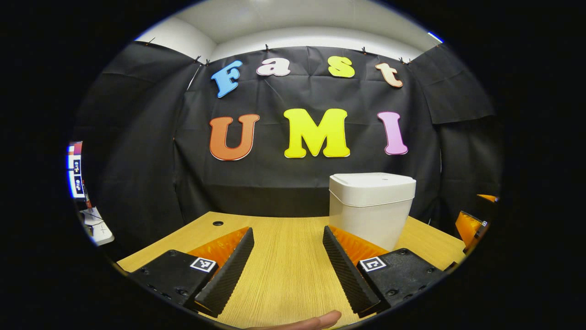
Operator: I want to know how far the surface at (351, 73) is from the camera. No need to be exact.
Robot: 73 cm
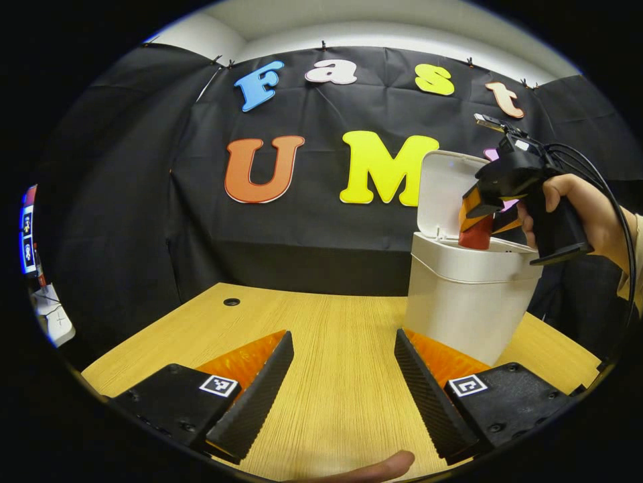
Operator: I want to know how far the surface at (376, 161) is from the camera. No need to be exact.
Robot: 66 cm
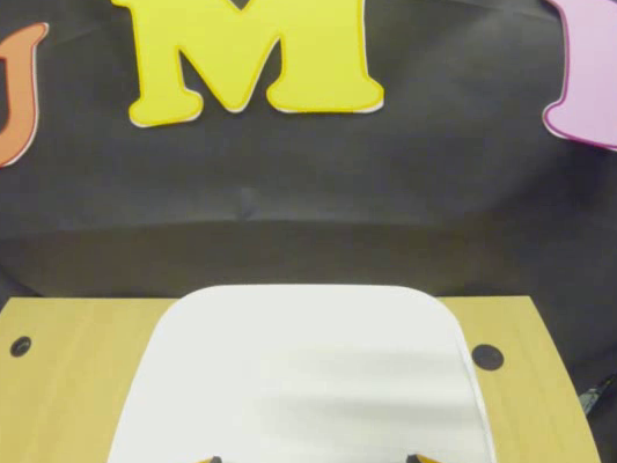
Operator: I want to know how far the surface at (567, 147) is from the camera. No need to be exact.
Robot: 41 cm
